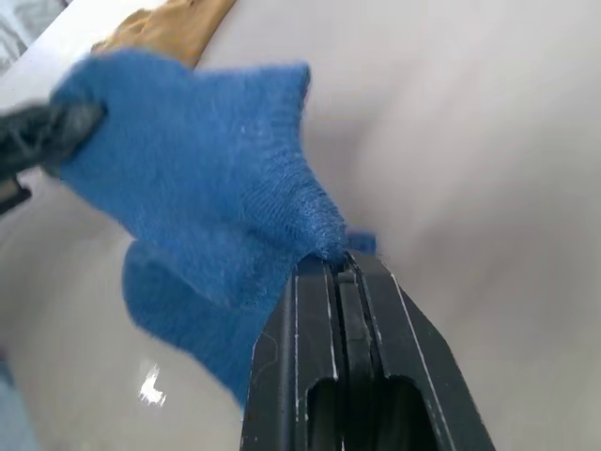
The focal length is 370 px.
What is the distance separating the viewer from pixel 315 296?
0.231 ft

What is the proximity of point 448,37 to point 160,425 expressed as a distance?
9.44 inches

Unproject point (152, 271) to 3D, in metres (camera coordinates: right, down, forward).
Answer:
(-0.069, 0.022, 0.179)

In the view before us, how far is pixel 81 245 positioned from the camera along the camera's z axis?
0.260 metres

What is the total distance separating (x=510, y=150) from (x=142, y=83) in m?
0.160

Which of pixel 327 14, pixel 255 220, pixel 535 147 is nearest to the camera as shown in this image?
pixel 255 220

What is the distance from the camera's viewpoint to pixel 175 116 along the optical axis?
0.500ft

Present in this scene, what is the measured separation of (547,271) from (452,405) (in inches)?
3.88

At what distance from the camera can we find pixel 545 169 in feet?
0.467

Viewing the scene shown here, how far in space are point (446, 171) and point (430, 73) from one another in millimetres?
60

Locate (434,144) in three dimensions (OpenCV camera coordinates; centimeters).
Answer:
(6.3, -3.7, 16.9)

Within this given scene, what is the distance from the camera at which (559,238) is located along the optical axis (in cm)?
13.0

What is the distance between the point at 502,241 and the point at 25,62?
0.669 metres

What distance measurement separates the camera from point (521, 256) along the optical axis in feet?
0.433

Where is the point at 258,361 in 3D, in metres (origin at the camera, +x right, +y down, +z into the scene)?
(-0.006, 0.022, 0.060)

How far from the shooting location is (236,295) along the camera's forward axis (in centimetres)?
12.0

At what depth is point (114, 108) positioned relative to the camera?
0.169 meters

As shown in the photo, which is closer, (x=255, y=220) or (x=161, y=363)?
(x=255, y=220)

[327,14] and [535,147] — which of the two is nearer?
[535,147]

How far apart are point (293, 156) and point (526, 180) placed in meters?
0.098

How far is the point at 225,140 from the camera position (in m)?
0.131

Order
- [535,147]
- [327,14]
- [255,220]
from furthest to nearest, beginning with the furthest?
[327,14]
[535,147]
[255,220]
